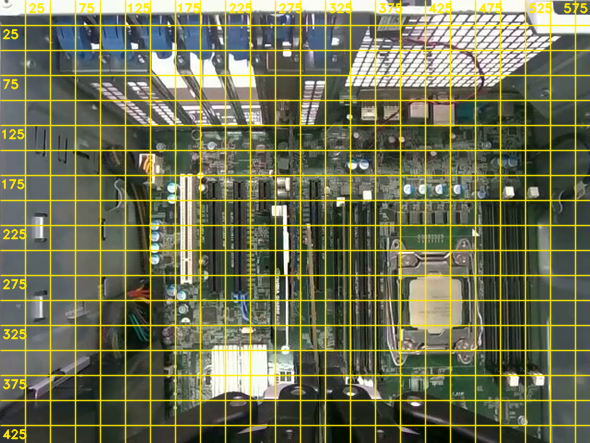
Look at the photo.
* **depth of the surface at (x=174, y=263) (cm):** 29.5
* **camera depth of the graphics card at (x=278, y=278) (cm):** 22.9
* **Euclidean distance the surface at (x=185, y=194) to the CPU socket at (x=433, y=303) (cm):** 21.6
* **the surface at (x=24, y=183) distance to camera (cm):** 16.6
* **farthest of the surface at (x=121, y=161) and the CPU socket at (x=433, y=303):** CPU socket at (x=433, y=303)
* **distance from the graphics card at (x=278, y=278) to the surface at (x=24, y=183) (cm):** 14.1
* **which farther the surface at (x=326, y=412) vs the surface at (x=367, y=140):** surface at (x=367, y=140)
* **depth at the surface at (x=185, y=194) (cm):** 28.6
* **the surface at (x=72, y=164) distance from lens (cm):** 20.4
